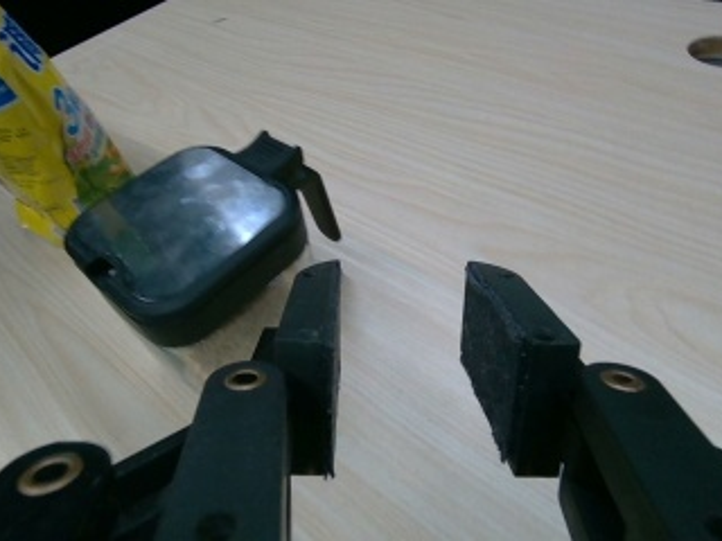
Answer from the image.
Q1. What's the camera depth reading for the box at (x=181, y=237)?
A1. 172 mm

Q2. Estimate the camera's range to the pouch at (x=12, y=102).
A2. 216 mm

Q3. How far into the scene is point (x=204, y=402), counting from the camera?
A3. 64 mm

